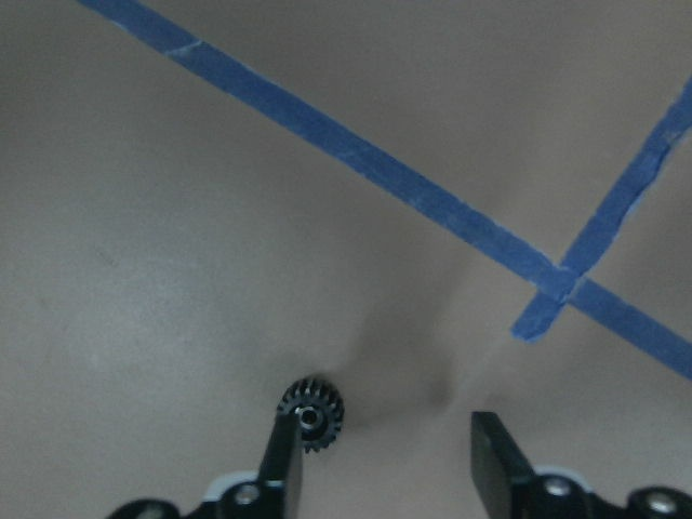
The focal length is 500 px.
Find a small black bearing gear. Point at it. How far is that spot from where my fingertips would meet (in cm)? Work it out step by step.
Where the fingertips would meet: pixel (385, 440), depth: about 16.0 cm
Small black bearing gear: pixel (314, 399), depth: about 16.3 cm
Ahead = object depth - fingertip depth = 16.3 - 16.0 = 0.3 cm
Right of the fingertips: about -2.3 cm
Down from the fingertips: about -1.2 cm
Distance = sqrt(ahead^2 + right^2 + down^2) = sqrt(0.3^2 + (-2.3)^2 + (-1.2)^2) = 2.6 cm
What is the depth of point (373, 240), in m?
0.163
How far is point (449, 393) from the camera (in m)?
0.167
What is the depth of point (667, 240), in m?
0.154
